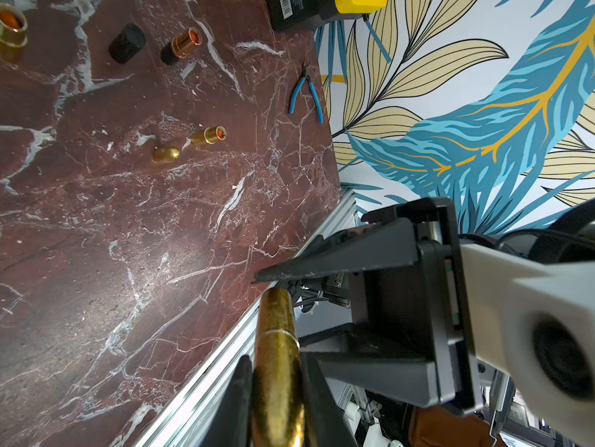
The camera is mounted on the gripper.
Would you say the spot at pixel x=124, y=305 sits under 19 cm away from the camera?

no

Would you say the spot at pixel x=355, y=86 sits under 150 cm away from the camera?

yes

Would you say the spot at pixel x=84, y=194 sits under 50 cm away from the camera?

yes

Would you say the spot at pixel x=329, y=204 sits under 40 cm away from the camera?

no

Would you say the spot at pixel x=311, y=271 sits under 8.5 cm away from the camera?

no

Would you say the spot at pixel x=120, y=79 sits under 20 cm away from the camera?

no

